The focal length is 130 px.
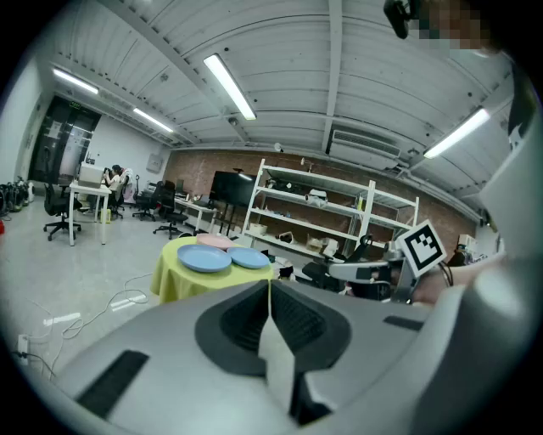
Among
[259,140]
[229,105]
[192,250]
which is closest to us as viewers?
[192,250]

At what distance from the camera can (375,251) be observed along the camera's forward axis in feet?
6.807

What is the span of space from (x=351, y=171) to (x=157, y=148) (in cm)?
646.1

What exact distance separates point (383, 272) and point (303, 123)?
9.177 ft

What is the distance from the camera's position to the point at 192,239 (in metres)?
0.743

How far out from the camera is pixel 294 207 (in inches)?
106.76

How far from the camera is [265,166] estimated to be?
7.439 ft

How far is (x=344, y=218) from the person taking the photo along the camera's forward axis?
7.909ft

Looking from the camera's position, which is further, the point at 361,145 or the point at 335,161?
the point at 335,161

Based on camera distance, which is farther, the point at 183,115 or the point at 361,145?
the point at 183,115

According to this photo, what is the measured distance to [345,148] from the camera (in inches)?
79.09

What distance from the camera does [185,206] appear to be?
347.7 centimetres

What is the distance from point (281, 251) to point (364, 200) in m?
2.045

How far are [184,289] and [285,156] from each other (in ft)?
10.079

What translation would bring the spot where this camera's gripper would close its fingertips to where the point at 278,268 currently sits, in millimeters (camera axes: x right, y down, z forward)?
(150, 796, 1931)

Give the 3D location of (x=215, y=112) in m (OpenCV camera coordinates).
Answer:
(-1.168, -2.297, 2.228)

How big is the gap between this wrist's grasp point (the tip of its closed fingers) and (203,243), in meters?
0.694

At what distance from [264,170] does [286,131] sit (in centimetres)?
106.0

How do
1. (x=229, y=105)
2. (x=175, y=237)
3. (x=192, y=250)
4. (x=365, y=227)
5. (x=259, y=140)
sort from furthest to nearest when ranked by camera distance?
(x=259, y=140) > (x=175, y=237) > (x=229, y=105) > (x=365, y=227) > (x=192, y=250)

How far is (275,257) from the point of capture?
7.172ft

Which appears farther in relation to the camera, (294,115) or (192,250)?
(294,115)

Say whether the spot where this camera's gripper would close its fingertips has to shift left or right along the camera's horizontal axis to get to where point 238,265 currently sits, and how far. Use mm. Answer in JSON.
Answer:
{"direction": "left", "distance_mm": 161}

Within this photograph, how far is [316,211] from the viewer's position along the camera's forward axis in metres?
2.576

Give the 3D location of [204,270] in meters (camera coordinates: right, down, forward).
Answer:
(-0.251, 0.207, 0.442)

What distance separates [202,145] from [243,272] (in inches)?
173.59

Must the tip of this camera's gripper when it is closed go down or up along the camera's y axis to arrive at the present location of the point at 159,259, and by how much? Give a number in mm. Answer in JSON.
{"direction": "down", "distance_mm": 135}

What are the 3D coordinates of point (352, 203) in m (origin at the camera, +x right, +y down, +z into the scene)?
(1.711, -0.280, 2.353)
